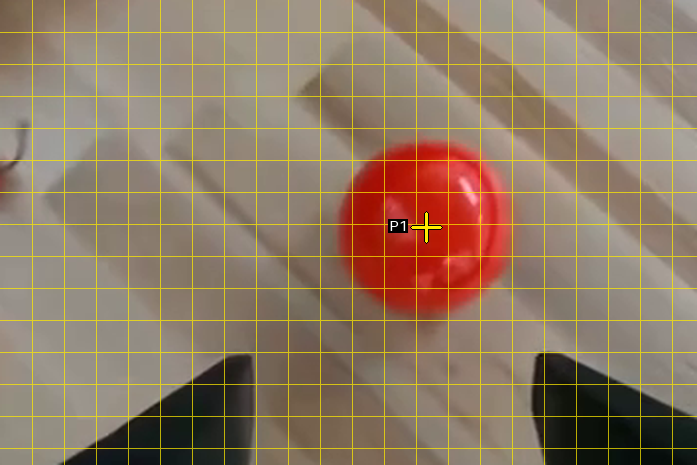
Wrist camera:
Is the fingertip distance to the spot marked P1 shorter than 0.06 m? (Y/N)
N
